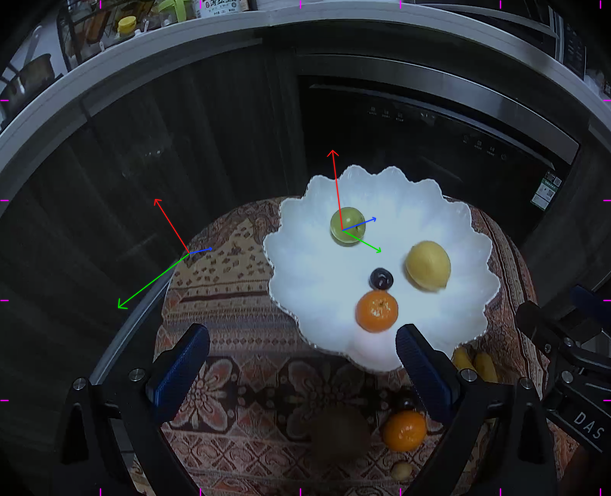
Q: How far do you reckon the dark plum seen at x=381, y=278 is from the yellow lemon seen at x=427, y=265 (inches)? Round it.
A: 2 inches.
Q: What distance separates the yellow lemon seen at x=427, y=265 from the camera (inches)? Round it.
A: 10 inches.
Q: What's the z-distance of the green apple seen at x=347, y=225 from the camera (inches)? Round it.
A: 12 inches.
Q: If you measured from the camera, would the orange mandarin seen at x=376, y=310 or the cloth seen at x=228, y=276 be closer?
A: The orange mandarin.
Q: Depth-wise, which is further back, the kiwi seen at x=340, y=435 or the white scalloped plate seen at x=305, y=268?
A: The white scalloped plate.
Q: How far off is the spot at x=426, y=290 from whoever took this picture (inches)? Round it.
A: 11 inches.
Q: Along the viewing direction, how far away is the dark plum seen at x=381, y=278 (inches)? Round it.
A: 10 inches.
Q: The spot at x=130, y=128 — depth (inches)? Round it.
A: 9 inches.
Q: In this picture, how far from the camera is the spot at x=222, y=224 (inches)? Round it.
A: 15 inches.
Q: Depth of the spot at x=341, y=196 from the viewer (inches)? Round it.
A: 13 inches.
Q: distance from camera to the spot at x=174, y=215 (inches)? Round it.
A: 15 inches.
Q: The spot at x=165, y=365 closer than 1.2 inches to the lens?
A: No.
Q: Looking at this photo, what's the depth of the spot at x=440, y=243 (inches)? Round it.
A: 12 inches.
